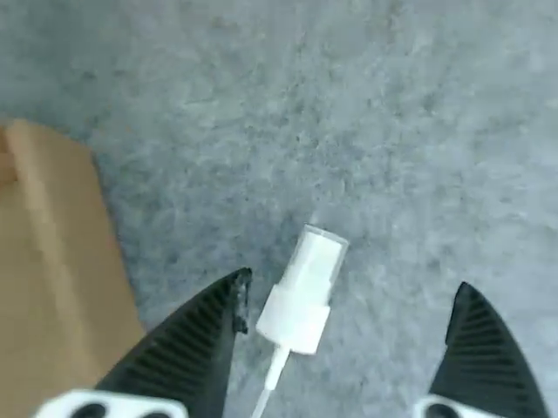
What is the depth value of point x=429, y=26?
16.9 centimetres

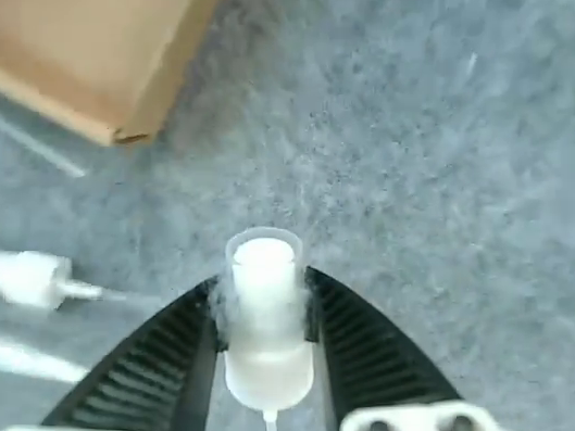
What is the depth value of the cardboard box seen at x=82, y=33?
18.0 centimetres

